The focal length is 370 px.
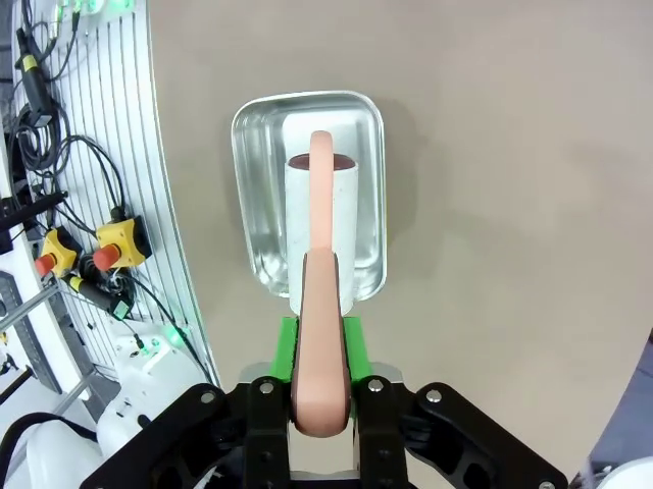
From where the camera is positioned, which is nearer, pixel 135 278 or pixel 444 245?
pixel 444 245

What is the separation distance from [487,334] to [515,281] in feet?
0.237

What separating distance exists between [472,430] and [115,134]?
667mm

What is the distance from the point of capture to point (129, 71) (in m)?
0.500

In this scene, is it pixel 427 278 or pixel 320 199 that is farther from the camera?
pixel 427 278

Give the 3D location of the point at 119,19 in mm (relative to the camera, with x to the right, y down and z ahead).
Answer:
(-347, -389, 463)

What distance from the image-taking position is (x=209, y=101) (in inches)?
13.73

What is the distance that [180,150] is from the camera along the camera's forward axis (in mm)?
378

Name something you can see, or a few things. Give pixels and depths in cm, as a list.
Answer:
- roll (344, 224): 21.8 cm
- pan (260, 133): 33.9 cm

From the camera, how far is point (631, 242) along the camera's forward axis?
0.307 meters

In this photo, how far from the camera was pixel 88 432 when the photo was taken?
1.754 ft

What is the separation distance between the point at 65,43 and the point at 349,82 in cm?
58.5

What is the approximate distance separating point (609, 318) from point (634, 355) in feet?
0.295

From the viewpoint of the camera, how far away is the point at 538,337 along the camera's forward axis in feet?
1.232

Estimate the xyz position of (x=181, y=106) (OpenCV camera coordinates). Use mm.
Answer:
(-157, -157, 357)

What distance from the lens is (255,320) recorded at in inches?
17.58

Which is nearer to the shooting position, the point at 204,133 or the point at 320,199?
the point at 320,199

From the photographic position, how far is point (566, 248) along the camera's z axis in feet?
1.078
